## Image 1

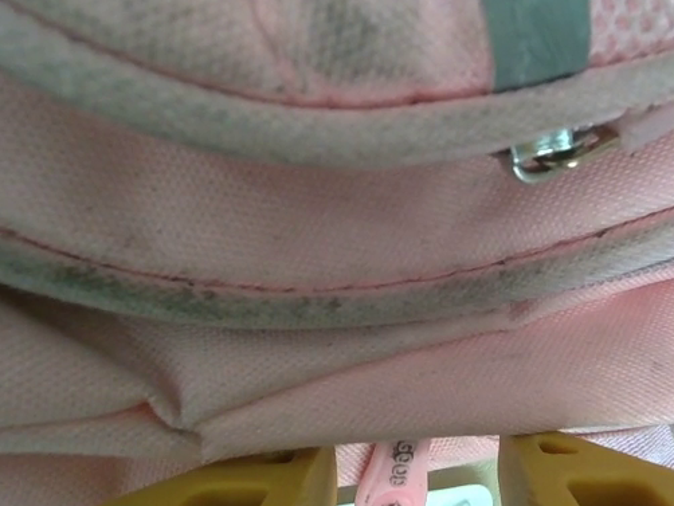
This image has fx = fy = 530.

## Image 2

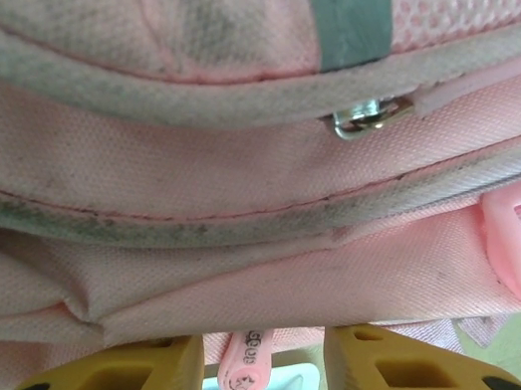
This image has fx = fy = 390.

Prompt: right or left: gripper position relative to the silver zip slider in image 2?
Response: Left.

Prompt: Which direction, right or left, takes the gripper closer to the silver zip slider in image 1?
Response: Right.

